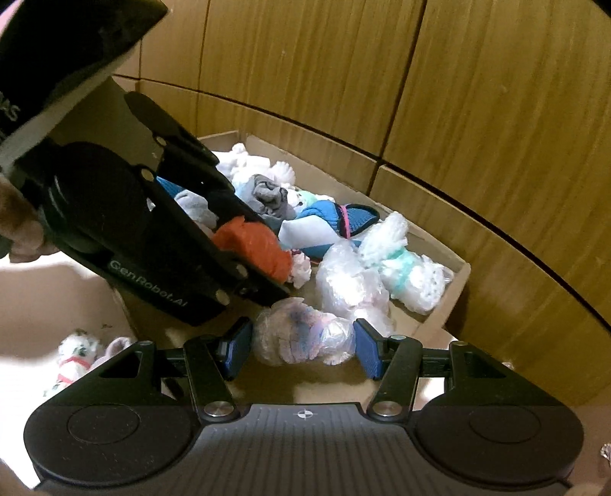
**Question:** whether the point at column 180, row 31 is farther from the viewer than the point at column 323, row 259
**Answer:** Yes.

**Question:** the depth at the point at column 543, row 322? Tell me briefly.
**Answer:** It's 7.3 inches away.

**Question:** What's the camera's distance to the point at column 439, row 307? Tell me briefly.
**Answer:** Its depth is about 7.3 inches.

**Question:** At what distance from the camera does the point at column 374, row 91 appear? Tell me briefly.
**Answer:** About 8.6 inches from the camera.

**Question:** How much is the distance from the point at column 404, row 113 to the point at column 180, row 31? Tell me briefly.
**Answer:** Straight line: 16.9 inches.

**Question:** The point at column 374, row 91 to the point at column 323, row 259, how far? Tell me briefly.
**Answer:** About 6.2 inches, straight-line.

